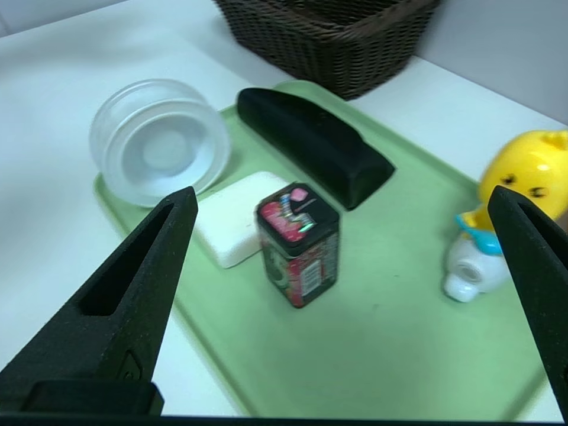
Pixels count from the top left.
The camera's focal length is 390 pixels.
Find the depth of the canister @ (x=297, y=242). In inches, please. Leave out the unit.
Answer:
8.9
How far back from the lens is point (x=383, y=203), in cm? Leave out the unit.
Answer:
34.4
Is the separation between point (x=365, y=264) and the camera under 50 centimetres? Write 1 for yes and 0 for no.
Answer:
1
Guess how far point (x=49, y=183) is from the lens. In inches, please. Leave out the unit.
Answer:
15.4
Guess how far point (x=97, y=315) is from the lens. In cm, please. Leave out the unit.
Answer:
8.5
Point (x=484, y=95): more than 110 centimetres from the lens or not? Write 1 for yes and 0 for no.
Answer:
0
